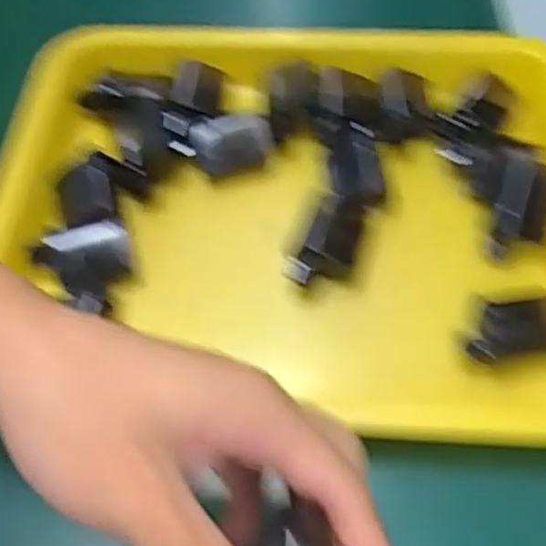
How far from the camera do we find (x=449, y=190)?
0.40m

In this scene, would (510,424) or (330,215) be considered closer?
(510,424)

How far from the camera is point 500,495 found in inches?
12.88

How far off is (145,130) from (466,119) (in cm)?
20.0

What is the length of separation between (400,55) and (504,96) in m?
0.07

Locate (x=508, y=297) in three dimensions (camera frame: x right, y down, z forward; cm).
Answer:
(12.3, 1.3, 35.3)

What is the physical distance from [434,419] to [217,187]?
19.4 cm

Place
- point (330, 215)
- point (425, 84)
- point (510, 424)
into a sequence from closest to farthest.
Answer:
point (510, 424) < point (330, 215) < point (425, 84)

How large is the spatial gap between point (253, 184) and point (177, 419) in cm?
24.2

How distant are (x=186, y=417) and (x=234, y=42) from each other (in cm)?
31.0

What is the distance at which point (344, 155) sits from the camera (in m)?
0.42

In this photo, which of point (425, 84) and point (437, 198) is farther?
point (425, 84)

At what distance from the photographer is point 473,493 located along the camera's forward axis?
331 millimetres

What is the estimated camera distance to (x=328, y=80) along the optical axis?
0.44 meters

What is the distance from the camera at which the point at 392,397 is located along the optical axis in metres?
0.31

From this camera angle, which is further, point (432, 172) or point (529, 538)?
point (432, 172)

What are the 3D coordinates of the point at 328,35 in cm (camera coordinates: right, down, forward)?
(3.6, -15.2, 43.9)

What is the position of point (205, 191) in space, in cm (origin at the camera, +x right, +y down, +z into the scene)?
(-4.0, -4.9, 41.5)

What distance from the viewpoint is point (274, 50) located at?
17.30 inches

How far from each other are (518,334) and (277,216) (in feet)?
0.50

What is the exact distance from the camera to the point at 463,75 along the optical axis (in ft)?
1.43

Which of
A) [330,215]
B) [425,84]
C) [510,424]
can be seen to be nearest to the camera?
[510,424]

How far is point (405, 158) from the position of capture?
16.46 inches
